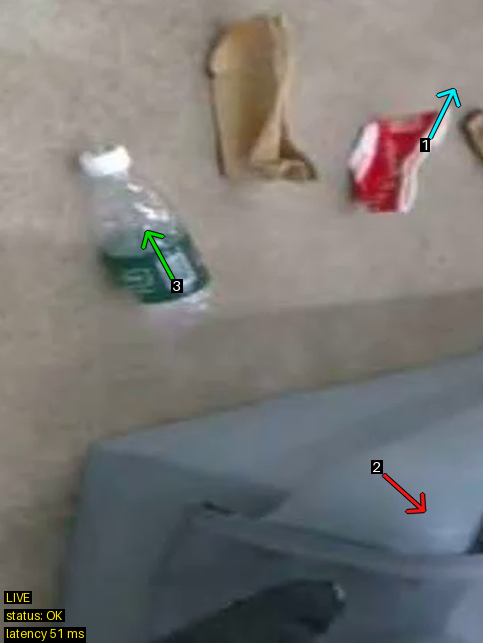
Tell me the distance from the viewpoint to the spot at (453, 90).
48.4 inches
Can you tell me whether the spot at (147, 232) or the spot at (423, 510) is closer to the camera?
The spot at (423, 510)
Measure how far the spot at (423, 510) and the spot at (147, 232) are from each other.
12.0 inches
